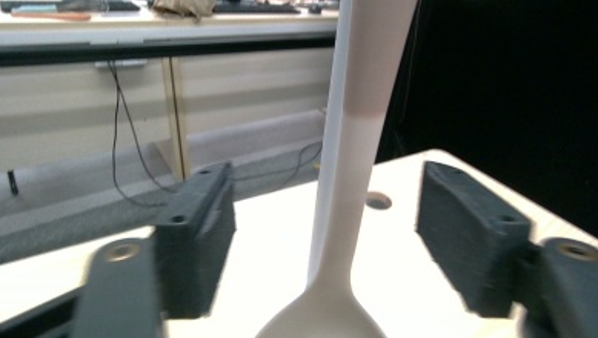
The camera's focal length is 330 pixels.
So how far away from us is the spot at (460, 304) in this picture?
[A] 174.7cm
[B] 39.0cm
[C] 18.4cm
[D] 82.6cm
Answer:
B
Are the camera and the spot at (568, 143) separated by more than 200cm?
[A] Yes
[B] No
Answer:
B
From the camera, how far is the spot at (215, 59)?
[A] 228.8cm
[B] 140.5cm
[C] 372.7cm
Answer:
B
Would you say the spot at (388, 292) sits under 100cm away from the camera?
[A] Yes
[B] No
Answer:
A
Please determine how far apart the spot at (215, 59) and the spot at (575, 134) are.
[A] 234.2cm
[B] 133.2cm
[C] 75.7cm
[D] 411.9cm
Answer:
B
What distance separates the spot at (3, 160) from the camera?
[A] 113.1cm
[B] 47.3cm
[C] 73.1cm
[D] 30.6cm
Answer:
A
